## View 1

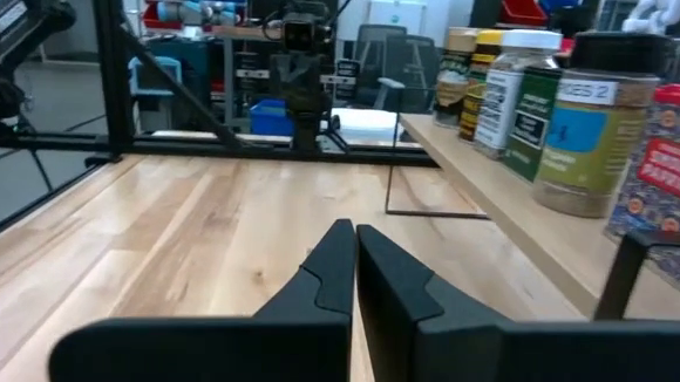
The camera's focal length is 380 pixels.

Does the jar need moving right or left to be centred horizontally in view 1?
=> Left.
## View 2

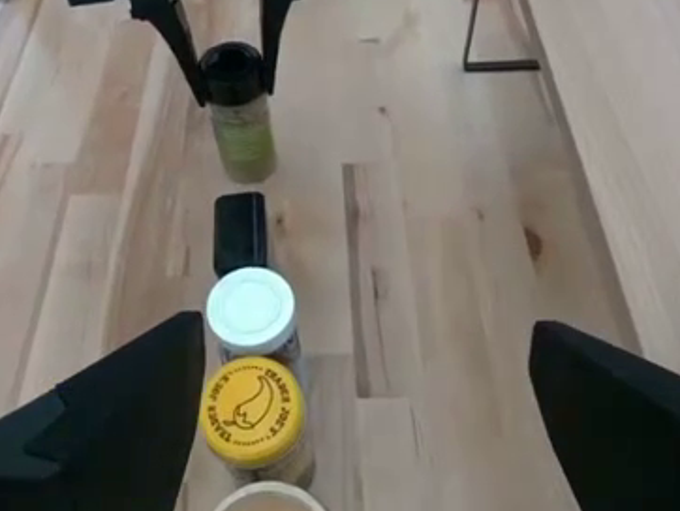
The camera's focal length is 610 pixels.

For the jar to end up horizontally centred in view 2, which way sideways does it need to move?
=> Right.
